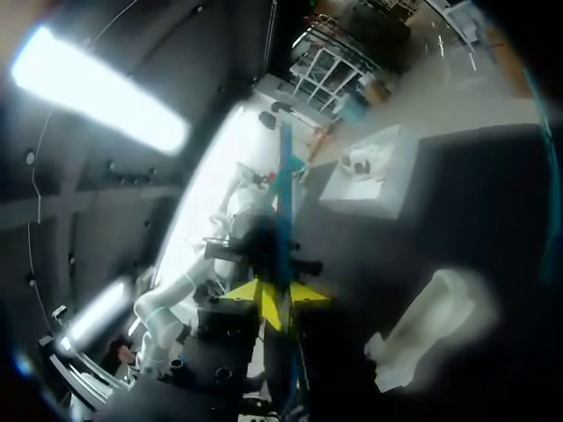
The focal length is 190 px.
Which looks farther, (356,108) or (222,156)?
(222,156)

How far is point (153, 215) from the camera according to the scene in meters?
4.20

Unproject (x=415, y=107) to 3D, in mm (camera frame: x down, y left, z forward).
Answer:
(-1306, -1751, 1544)

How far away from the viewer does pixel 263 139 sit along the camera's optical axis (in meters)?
4.55

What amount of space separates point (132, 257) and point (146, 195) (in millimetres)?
2001

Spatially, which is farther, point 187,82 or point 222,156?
point 222,156

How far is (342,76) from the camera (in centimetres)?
280.4

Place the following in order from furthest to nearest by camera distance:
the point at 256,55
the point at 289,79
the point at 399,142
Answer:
the point at 289,79, the point at 256,55, the point at 399,142

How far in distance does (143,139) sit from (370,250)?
2.03m

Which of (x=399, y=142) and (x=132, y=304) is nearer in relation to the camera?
(x=399, y=142)

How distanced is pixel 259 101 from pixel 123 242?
16.388 feet

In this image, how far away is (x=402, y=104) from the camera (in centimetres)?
185.4

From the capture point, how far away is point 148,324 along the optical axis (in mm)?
444

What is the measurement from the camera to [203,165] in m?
4.39

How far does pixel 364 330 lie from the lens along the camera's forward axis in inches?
13.21

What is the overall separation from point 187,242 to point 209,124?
348.6cm

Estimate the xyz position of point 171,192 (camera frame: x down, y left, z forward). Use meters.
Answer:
(-0.493, 2.666, 4.245)

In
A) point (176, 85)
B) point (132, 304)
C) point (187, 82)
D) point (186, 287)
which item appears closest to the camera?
point (186, 287)

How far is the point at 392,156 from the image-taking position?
16.44 inches

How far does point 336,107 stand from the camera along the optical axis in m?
3.37

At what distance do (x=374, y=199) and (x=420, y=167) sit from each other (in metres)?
0.20

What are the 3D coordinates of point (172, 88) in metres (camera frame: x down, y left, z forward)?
(-2.275, 1.886, 2.462)

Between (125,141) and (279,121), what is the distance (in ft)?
12.29
